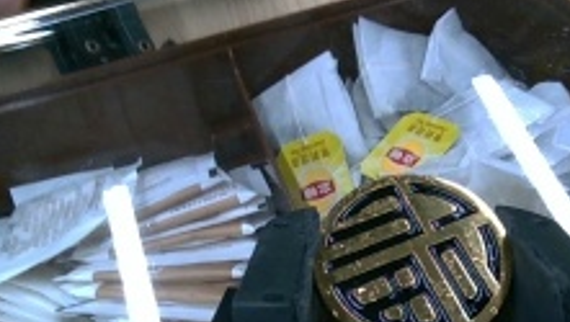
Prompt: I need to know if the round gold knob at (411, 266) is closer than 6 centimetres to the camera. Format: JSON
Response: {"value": false}

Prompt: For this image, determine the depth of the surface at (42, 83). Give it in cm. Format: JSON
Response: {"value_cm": 20.9}

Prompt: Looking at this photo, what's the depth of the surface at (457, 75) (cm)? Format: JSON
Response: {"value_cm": 21.4}

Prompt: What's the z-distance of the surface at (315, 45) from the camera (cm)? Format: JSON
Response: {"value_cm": 22.1}

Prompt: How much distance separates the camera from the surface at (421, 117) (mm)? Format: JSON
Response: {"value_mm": 200}

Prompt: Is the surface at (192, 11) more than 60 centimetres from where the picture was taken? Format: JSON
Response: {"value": false}

